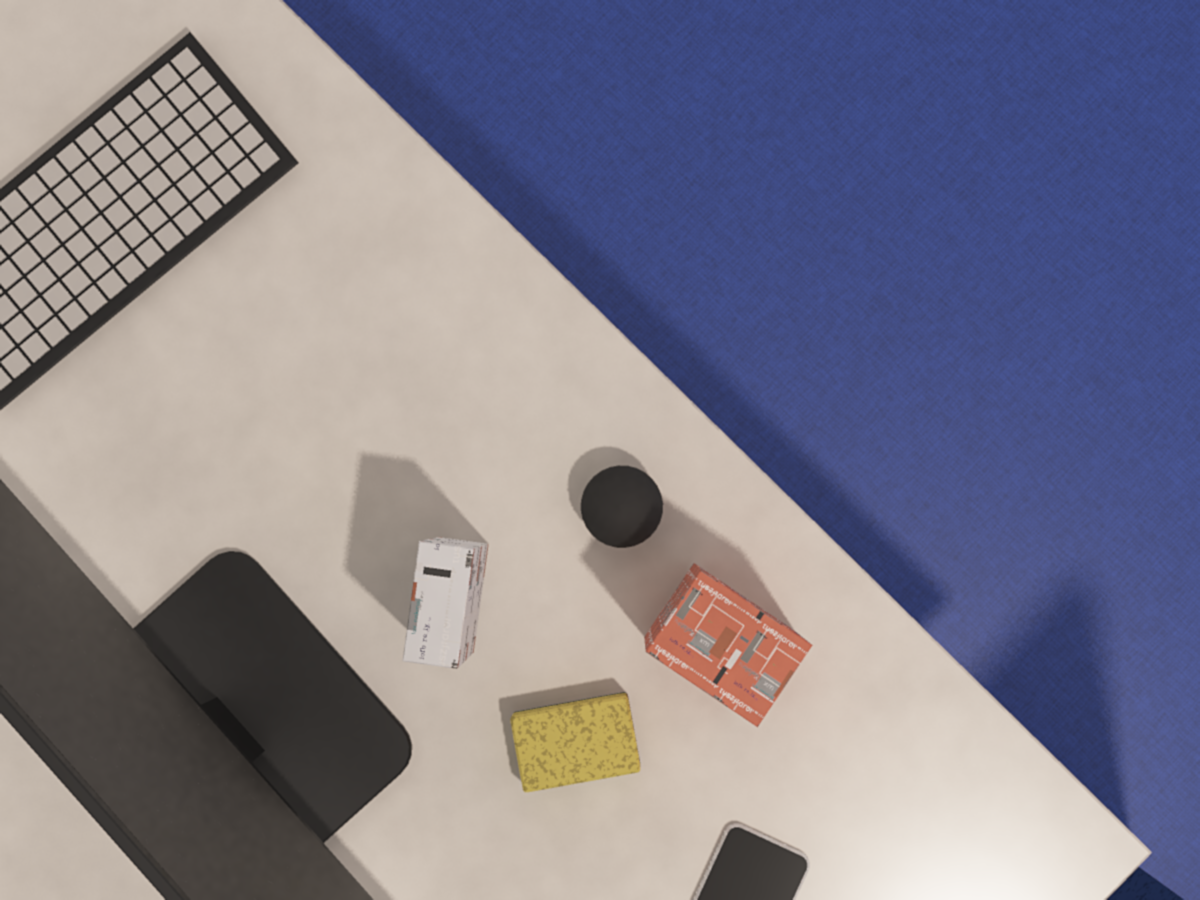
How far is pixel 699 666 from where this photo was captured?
153.9 centimetres

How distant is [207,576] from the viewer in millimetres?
1707

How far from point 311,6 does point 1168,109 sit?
3.044 ft

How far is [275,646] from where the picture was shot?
1.71 m

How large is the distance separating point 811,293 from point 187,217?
0.88 metres

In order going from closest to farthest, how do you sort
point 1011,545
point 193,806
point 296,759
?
point 193,806 < point 296,759 < point 1011,545

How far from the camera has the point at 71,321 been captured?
5.595ft

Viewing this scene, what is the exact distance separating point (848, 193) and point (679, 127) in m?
0.20

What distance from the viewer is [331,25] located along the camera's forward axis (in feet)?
7.89

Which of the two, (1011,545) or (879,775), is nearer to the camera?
(879,775)

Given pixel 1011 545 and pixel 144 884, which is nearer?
pixel 144 884

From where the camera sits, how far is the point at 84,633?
57.66 inches

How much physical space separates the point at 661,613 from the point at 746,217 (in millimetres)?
810

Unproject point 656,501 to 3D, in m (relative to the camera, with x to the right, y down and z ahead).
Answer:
(0.042, 0.038, 1.664)

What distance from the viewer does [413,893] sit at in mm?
1709

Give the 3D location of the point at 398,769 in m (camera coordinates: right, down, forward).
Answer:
(-0.154, 0.244, 1.701)

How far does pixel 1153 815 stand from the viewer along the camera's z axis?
2.38 m
